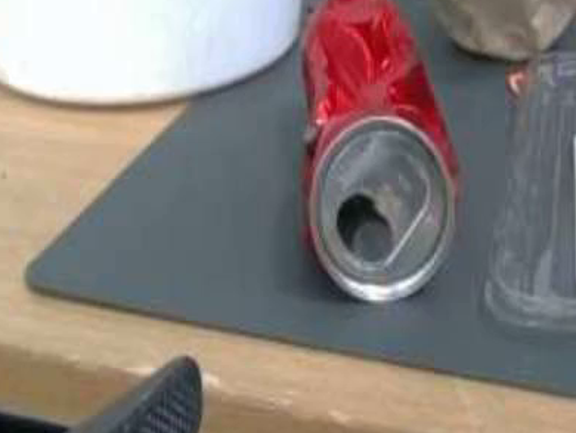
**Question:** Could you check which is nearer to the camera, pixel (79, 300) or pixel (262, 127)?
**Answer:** pixel (79, 300)

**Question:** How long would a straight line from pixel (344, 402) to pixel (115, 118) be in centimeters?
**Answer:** 22.6 cm

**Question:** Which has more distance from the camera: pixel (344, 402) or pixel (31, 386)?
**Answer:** pixel (31, 386)

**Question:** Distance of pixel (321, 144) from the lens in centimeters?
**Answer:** 26.6 cm

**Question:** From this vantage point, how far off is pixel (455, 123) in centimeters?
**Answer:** 38.4 cm

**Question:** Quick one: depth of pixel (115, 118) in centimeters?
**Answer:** 41.5 cm

